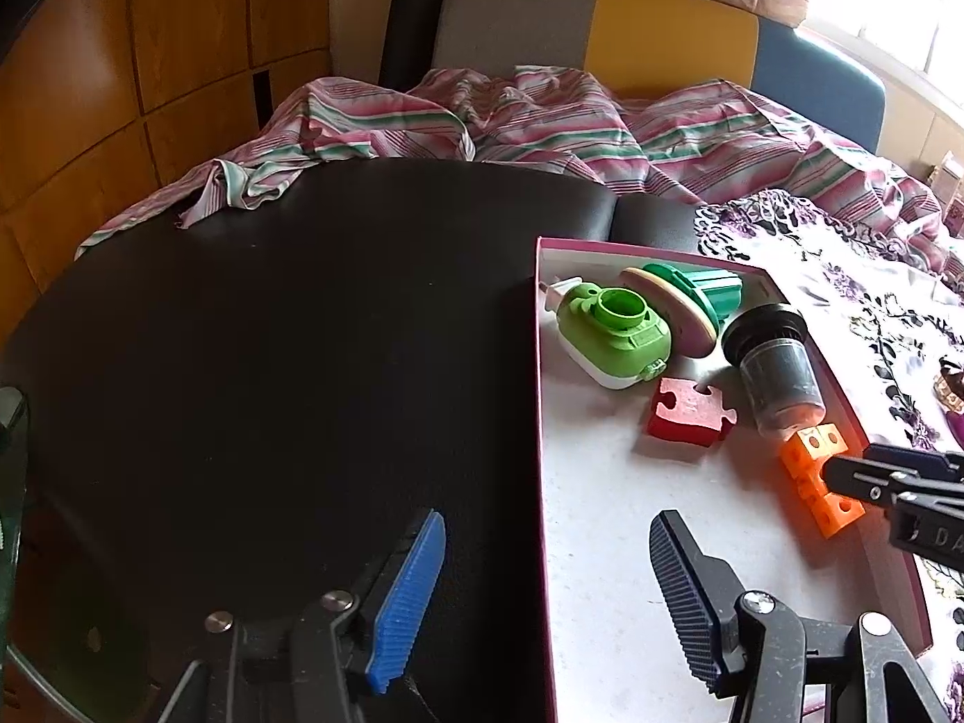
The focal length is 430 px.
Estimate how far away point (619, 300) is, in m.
0.23
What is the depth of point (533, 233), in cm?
35.8
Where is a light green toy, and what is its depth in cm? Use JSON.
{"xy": [612, 334], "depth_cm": 21.3}
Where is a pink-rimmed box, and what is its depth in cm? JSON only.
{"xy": [627, 694], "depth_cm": 13.7}
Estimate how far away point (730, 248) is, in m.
0.38
